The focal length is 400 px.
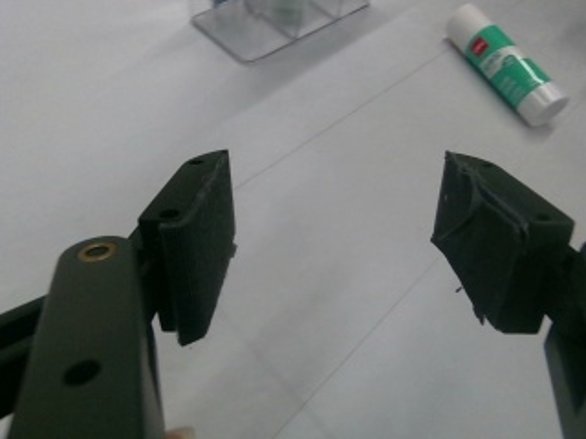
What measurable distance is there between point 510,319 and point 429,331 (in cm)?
8.9

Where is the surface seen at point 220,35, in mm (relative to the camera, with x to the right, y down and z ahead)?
(-46, -117, 254)

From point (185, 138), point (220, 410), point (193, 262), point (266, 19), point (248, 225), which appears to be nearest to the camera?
point (193, 262)

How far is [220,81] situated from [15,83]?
0.351 feet

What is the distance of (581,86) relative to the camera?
0.278m

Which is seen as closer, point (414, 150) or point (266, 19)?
point (414, 150)

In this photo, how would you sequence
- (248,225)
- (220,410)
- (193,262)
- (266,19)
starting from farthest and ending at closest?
(266,19) → (248,225) → (220,410) → (193,262)

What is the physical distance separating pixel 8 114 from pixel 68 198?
0.063 meters

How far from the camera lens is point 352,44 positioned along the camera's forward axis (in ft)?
0.880

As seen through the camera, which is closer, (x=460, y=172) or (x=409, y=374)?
(x=460, y=172)

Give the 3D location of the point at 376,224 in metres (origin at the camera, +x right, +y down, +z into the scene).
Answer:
(0.041, 0.002, 0.195)

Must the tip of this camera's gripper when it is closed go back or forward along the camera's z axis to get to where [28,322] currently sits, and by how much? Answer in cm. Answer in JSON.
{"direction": "back", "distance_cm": 3.4}

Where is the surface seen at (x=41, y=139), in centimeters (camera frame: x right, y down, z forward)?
(-12.3, -3.9, 19.8)

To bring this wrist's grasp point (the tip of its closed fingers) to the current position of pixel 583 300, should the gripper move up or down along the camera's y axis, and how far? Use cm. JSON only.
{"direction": "down", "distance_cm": 1.9}

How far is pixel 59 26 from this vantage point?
0.243 meters

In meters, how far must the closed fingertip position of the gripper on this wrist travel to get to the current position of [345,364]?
0.082

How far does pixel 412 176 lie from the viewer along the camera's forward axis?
8.45 inches

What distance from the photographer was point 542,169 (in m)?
0.229

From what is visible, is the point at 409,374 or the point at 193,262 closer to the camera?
the point at 193,262

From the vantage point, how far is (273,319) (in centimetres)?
16.6

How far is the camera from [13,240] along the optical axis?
0.170m

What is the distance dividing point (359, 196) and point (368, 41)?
0.133 metres

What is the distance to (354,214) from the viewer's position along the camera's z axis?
19.7cm

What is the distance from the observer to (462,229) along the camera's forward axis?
0.333 ft

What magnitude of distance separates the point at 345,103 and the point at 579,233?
0.490ft

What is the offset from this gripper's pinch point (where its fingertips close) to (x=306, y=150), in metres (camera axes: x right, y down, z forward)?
(-0.002, -0.032, 0.107)

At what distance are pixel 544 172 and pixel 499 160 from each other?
0.093 feet
